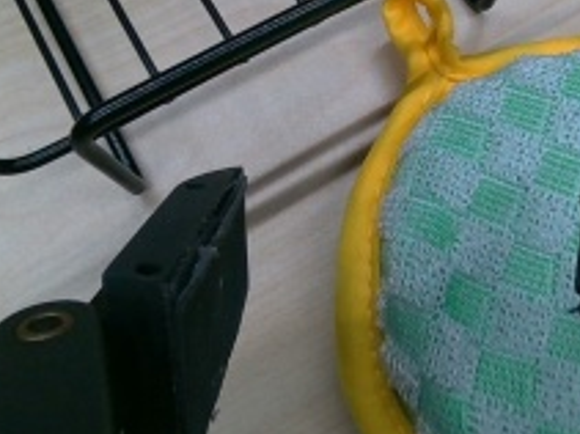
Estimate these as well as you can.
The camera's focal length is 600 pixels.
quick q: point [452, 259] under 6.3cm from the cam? No.
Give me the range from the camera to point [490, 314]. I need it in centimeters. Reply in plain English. The camera is separated from point [490, 314] by 11.5cm.
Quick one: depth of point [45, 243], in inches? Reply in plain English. Point [45, 243] appears at a camera distance of 6.2in.
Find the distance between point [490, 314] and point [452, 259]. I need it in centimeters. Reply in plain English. The estimated distance from point [452, 259] to point [490, 314] is 1.3cm.
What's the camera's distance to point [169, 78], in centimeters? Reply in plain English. Point [169, 78] sits 11.6cm from the camera.
